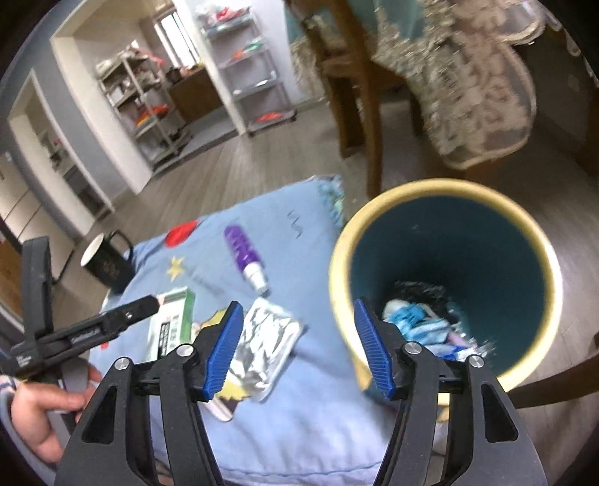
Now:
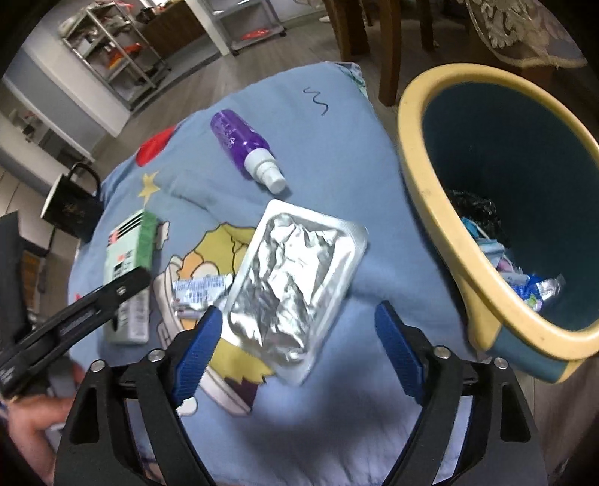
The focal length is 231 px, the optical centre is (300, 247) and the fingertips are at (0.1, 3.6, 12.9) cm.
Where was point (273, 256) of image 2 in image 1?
[254, 330]
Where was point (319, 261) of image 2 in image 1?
[278, 335]
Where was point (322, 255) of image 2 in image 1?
[280, 331]
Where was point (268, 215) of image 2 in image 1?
[254, 307]
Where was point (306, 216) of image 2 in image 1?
[274, 310]
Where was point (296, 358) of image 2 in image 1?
[261, 386]
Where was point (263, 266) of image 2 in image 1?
[248, 335]
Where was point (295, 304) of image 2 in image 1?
[263, 357]
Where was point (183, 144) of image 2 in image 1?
[203, 240]
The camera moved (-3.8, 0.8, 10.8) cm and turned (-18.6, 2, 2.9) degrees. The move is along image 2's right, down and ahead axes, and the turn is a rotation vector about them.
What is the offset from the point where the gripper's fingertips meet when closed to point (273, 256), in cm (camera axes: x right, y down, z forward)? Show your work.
Match in image 1: (254, 330)
Lens distortion: too large to triangulate
Depth ~ 13.5 cm
Right of the camera = (x - centre x) * depth / focal length = (273 - 300) * 13.5 / 231 = -1.6 cm
Down from the camera = (y - centre y) * depth / focal length = (256 - 247) * 13.5 / 231 = 0.5 cm
From the fingertips = (right, down, depth) - fingertips = (-1.6, 0.5, 13.5) - (0.1, 3.6, 12.9) = (-1.7, -3.1, 0.6) cm
Between the fingers? no
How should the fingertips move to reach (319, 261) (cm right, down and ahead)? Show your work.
Match in image 1: (278, 335)
Lens distortion: small
With the camera's turn undone = (278, 335) rotated by (18.6, -2, -2.9) degrees = (274, 257)
Shift in x = 274 - 319 = -45 px
Pixels from centre = 274 - 300 = -26 px
Depth = (focal length * move right - pixels from centre * move ahead) / shift = (231 * (-3.8) - (-26) * 10.8) / (-45) = (-877.8 - (-280.8)) / (-45) = -597 / (-45) = 13.3 cm
Right of the camera = (x - centre x) * depth / focal length = (319 - 300) * 13.3 / 231 = 1.1 cm
Down from the camera = (y - centre y) * depth / focal length = (261 - 247) * 13.3 / 231 = 0.8 cm
From the fingertips = (right, down, depth) - fingertips = (1.1, 0.8, 13.3) - (0.1, 3.6, 12.9) = (1.0, -2.8, 0.4) cm
Between the fingers? no
